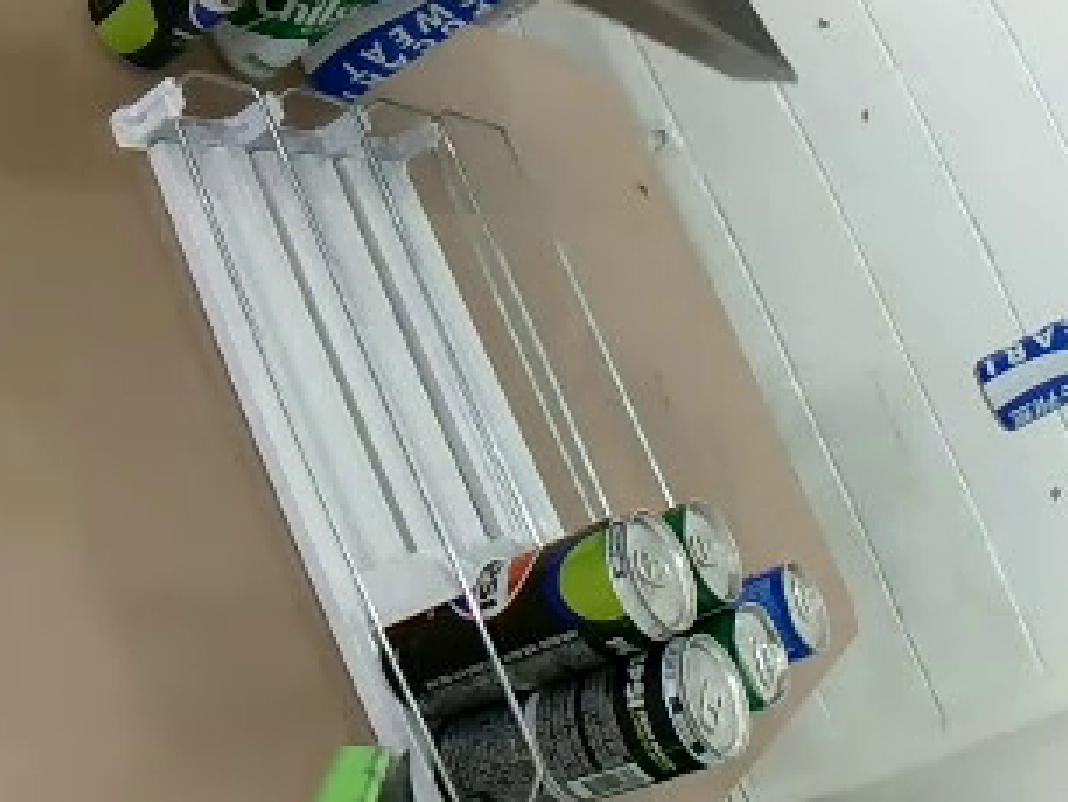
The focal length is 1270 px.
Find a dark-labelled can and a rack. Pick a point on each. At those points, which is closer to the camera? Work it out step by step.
Dark-labelled can: pixel (656, 719), depth ≈ 49.0 cm
Rack: pixel (421, 439), depth ≈ 66.3 cm
Depths: 49.0 < 66.3
Closer to the camera: dark-labelled can
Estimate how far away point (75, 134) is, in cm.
53.9
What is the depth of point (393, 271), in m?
0.705
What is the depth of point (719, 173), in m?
2.078
